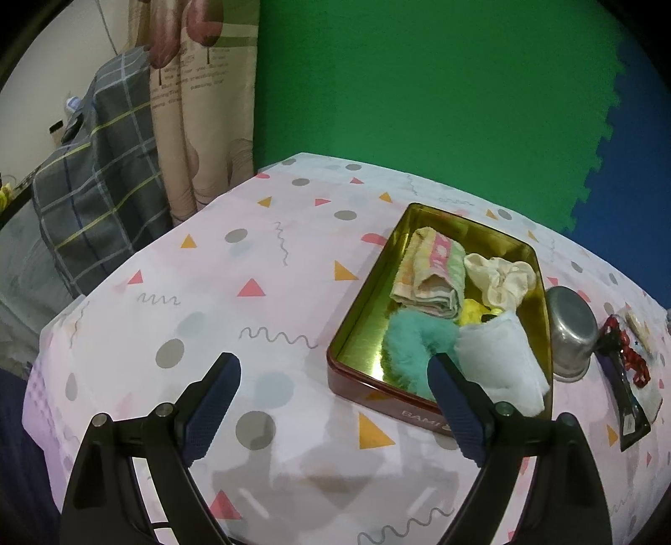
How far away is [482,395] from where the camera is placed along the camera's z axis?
7.4 centimetres

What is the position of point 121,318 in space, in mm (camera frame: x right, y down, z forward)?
(-242, 38, 219)

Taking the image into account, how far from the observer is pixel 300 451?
0.16m

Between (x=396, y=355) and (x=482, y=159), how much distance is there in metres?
0.42

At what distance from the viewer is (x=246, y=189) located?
41.7 centimetres

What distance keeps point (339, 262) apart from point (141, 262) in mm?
268

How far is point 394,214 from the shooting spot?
36.4 cm

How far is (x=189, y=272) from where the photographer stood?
0.27 m

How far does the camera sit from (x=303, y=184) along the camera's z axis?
43.1 cm

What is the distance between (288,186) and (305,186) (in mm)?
30

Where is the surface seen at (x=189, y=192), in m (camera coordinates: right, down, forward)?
(-0.290, -0.186, 0.435)

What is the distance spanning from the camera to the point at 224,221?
34.7cm

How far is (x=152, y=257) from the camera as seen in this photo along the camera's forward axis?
287mm

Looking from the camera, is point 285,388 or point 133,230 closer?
point 285,388

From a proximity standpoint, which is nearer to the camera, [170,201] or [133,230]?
[170,201]

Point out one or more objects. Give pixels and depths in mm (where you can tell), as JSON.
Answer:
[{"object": "white folded cloth", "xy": [503, 364], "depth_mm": 139}, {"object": "gold-lined red tin", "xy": [355, 330]}, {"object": "cream cloth", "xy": [498, 278], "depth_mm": 230}, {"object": "upturned steel cup", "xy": [572, 330]}, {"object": "plaid cloth", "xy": [97, 167]}, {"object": "folded striped towel", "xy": [432, 273], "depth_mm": 203}]

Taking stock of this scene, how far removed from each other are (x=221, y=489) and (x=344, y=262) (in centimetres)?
25.3

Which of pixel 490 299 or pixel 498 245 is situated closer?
pixel 490 299
